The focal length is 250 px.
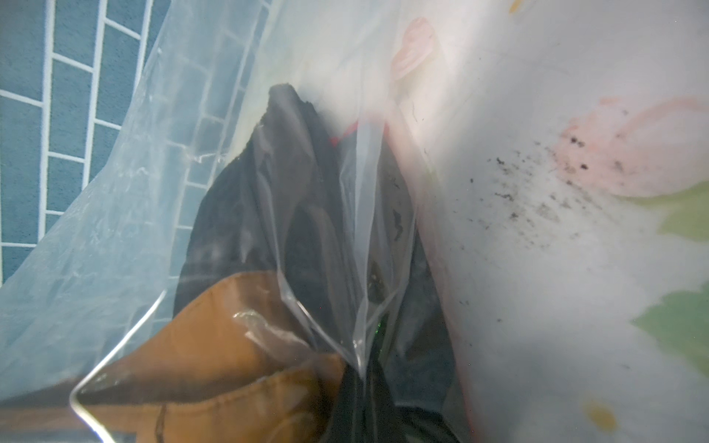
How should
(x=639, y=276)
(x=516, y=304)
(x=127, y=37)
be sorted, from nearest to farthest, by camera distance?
(x=639, y=276), (x=516, y=304), (x=127, y=37)

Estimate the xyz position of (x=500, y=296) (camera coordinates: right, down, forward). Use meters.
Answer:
(0.066, 0.029, 0.115)

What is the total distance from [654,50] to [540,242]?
73 millimetres

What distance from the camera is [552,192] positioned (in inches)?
4.16

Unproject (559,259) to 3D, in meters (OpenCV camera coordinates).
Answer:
(0.082, 0.011, 0.101)

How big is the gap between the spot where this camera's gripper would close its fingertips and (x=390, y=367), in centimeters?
1.8

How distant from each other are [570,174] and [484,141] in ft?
0.13

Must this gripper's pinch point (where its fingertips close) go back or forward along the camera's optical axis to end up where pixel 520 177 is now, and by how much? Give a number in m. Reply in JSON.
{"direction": "forward", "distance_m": 0.020}

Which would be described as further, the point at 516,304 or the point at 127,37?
the point at 127,37

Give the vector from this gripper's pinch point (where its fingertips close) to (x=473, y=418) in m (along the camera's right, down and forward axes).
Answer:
(0.054, 0.032, 0.021)

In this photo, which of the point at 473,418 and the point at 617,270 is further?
the point at 473,418

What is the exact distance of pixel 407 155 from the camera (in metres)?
0.16

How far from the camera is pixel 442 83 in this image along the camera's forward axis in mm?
149

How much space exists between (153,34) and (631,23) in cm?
49.0

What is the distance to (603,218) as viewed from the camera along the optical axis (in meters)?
0.09

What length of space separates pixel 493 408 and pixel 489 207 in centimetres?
8.5

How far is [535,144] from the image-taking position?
0.11m

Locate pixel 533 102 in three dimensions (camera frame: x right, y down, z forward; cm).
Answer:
(8.1, -5.4, 11.4)

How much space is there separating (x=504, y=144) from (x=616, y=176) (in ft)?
0.14

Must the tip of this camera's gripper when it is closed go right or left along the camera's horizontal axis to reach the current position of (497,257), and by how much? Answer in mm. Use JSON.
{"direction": "right", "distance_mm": 65}

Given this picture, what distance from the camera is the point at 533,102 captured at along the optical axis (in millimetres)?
114

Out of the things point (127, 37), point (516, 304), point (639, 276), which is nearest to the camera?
point (639, 276)

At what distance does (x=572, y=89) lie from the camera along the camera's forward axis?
104 millimetres

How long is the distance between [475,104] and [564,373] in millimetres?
121

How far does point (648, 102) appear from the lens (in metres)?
0.09

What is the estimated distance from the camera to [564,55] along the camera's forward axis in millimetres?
108

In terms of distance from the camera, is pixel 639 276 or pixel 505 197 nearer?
pixel 639 276
